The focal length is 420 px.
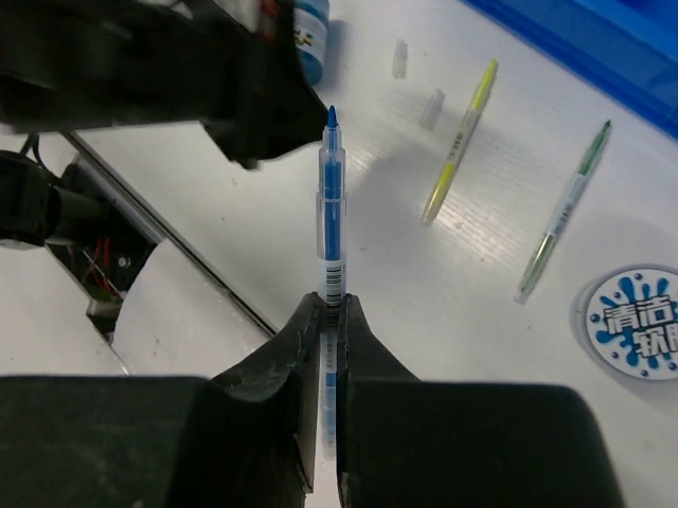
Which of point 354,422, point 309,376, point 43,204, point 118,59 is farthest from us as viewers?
point 43,204

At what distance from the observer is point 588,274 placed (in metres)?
0.290

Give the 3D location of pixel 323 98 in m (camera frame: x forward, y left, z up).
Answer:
(0.399, 0.024, 0.146)

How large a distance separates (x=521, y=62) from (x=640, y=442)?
0.285 metres

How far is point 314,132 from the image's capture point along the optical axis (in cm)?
30.9

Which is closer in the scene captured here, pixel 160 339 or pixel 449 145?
pixel 449 145

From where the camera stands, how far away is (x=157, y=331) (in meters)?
0.442

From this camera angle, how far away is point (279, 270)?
1.295ft

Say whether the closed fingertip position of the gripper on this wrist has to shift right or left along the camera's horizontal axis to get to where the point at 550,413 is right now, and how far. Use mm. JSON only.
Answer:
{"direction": "right", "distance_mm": 22}

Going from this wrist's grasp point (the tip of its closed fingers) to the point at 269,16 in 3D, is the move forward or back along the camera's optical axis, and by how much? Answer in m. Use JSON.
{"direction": "forward", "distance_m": 0.057}

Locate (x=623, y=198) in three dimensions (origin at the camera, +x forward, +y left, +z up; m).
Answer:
(0.287, -0.192, 0.037)

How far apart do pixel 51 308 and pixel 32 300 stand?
44 mm

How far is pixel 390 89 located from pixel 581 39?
15.2 cm

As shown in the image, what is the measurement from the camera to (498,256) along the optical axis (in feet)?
1.038

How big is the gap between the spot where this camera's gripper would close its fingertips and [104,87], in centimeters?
14.4

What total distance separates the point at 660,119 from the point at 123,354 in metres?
0.537

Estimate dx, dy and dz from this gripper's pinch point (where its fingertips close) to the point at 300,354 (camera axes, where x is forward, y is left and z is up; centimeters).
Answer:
(-5.8, 0.5, -0.3)

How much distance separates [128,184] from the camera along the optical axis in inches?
19.57

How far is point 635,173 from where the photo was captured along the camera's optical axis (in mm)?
286

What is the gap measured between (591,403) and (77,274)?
21.96 inches

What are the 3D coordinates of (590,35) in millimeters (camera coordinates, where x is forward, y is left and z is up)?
(263, -155, 138)

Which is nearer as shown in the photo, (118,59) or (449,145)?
(118,59)

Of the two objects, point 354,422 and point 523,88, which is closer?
point 354,422

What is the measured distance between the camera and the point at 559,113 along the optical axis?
0.311m

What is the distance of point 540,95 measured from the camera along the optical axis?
318 mm

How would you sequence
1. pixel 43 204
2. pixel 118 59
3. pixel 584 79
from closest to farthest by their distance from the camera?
pixel 118 59 < pixel 584 79 < pixel 43 204

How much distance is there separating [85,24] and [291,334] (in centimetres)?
12.7
